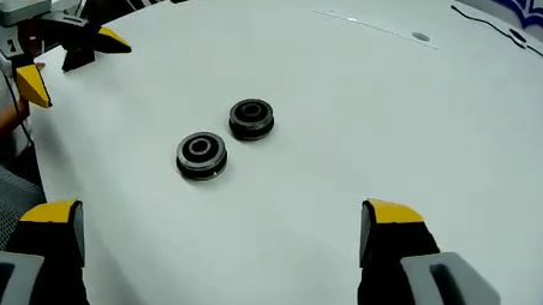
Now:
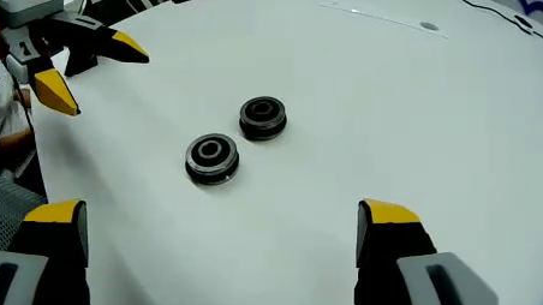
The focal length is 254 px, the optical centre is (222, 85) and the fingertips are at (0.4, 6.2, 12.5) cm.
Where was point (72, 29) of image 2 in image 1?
[60, 26]
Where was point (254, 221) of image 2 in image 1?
[240, 216]
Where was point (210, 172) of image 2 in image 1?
[199, 168]
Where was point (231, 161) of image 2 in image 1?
[220, 158]
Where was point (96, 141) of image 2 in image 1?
[89, 134]
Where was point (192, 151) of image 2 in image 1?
[183, 148]
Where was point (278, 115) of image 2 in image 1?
[266, 117]
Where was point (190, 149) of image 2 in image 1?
[181, 145]
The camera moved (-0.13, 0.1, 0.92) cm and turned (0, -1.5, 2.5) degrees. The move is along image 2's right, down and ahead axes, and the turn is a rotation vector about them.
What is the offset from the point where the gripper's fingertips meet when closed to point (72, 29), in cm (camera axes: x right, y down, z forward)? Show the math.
Match in image 1: (60, 26)
Lens distortion: too large to triangulate
Depth ≈ 22.4 cm
Right of the camera ≈ -15.3 cm
Down from the camera ≈ -5.7 cm
From the fingertips = (right, down, depth) - fingertips = (-15.3, -5.7, 22.4) - (0.4, 6.2, 12.5) = (-15.7, -11.9, 9.9) cm
Would the fingertips close on that exact spot? no
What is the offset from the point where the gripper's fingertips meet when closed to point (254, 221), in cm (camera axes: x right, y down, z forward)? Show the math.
Match in image 1: (240, 216)
Lens distortion: too large to triangulate
Depth ≈ 15.6 cm
Right of the camera ≈ 2.2 cm
Down from the camera ≈ 9.4 cm
From the fingertips = (right, down, depth) - fingertips = (2.2, 9.4, 15.6) - (0.4, 6.2, 12.5) = (1.8, 3.2, 3.1) cm
Would the fingertips close on that exact spot? no
